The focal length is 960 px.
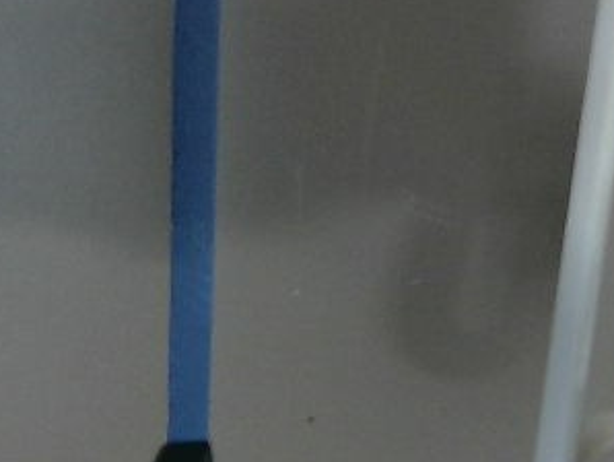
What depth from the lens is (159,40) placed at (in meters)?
0.21

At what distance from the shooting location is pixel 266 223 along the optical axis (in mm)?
225

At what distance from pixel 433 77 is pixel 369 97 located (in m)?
0.01

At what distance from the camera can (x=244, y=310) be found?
0.759 feet

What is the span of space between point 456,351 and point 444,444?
2.5cm

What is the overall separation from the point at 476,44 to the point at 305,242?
0.06 meters

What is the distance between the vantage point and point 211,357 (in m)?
0.23

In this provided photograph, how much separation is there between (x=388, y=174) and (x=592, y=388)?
0.214 ft

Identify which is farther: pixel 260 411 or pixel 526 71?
pixel 260 411

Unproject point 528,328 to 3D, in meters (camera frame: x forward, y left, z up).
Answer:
(0.226, -0.053, -0.023)

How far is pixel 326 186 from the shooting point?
0.724ft

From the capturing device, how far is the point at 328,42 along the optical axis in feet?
0.69

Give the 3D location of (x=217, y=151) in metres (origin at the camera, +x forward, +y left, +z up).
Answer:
(0.221, 0.020, 0.018)

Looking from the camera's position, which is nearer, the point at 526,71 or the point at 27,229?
the point at 526,71

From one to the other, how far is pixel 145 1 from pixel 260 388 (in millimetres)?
94

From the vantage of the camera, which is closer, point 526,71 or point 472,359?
point 526,71

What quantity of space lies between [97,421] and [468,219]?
0.10 meters

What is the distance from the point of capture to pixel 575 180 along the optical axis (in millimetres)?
193

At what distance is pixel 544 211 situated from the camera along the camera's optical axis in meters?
0.22

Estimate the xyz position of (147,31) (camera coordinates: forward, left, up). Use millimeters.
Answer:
(215, 34, 43)

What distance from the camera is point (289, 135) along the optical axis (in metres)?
0.22
